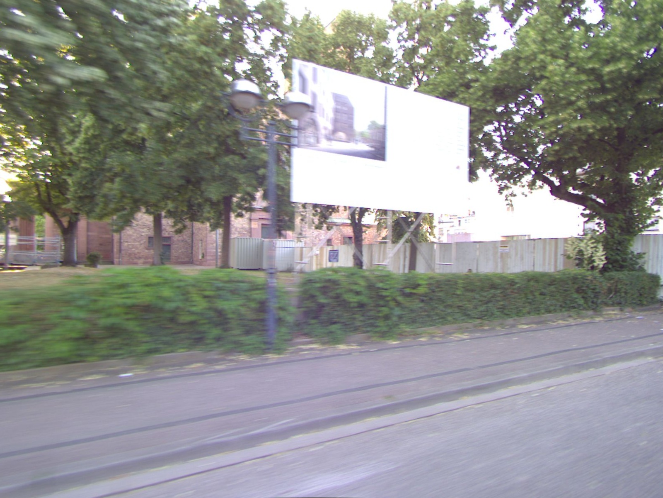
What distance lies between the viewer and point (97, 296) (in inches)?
193

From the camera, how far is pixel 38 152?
99.1 feet

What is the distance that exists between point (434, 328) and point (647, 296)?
29.3ft

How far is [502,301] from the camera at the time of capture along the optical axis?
9.06 meters

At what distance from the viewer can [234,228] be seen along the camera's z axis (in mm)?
47207

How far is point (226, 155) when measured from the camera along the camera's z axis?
12913 mm

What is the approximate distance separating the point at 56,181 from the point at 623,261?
111 ft

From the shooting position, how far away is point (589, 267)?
1279 centimetres

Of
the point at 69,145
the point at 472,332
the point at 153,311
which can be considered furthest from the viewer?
the point at 69,145

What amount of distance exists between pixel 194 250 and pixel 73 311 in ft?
154

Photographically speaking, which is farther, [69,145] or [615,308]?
[69,145]

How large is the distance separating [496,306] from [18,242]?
56.6m

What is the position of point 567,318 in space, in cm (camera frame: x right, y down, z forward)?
(525, 149, 927)

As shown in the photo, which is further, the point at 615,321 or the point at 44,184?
the point at 44,184

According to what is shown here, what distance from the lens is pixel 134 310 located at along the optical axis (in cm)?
517

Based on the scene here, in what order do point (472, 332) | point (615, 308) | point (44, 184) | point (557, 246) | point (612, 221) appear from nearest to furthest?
point (472, 332)
point (615, 308)
point (612, 221)
point (557, 246)
point (44, 184)

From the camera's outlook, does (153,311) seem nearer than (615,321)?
Yes

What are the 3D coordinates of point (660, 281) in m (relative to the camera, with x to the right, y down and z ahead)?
(10.20, 0.97, 13.05)

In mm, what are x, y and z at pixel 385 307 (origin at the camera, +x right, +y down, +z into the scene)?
(963, 994, 7277)

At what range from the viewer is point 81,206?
22.9 m

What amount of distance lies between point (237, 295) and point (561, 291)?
836 centimetres

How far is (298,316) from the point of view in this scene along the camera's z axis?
284 inches

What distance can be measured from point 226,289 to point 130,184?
7691mm
